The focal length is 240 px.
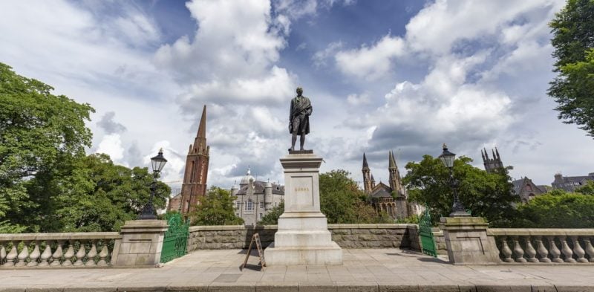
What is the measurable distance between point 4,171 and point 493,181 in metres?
36.8

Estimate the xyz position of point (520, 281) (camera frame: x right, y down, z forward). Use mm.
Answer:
(4423, 2670, 4789)

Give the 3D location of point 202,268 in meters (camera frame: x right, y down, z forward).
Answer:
(-2.55, 3.30, 6.53)

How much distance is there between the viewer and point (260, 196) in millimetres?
70000

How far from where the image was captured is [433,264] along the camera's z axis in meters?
6.70

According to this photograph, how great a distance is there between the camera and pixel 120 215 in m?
24.9

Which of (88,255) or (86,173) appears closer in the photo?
(88,255)

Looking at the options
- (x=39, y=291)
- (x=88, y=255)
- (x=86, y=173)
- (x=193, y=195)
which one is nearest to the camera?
(x=39, y=291)

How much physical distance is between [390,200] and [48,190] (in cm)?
7314

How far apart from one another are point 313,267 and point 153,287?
3758 millimetres

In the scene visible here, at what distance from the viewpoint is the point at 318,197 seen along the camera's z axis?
25.6 ft

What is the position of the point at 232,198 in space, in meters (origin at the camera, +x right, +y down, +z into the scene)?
(-10.15, 8.24, 37.88)

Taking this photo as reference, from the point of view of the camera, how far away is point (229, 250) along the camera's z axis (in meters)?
10.4

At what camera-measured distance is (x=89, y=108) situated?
1986 cm

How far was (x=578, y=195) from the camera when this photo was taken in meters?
26.1

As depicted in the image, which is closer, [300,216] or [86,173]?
[300,216]

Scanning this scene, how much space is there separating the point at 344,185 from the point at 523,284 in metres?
34.1

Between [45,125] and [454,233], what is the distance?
23.7 m

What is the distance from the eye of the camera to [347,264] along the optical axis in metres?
6.92

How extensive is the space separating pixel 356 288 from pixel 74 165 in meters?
23.2

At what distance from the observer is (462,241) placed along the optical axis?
6898mm

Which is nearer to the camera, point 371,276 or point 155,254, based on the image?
point 371,276

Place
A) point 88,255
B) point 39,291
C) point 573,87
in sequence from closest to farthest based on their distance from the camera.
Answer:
1. point 39,291
2. point 88,255
3. point 573,87
